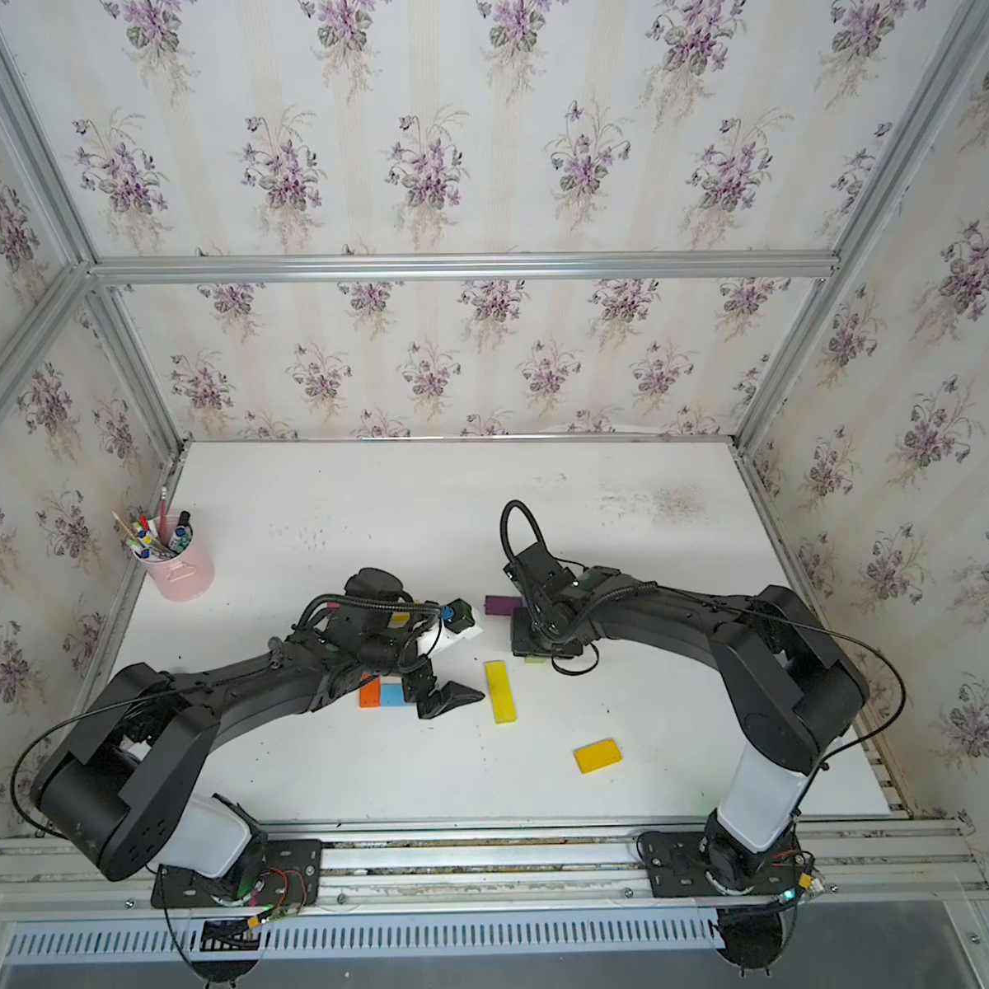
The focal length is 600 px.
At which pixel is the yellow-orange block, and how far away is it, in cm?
(597, 756), 83.9 cm
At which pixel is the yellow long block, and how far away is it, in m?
(503, 702), 0.884 m
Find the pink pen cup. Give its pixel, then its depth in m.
(186, 576), 0.948 m
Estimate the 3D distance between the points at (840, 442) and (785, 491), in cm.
17.7
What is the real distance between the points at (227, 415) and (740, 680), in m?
1.05
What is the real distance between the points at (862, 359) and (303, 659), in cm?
96.4
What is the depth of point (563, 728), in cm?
86.9
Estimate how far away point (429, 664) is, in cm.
74.7
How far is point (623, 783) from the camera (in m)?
0.83
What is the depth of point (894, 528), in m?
0.90
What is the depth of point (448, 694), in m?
0.73
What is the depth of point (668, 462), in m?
1.23
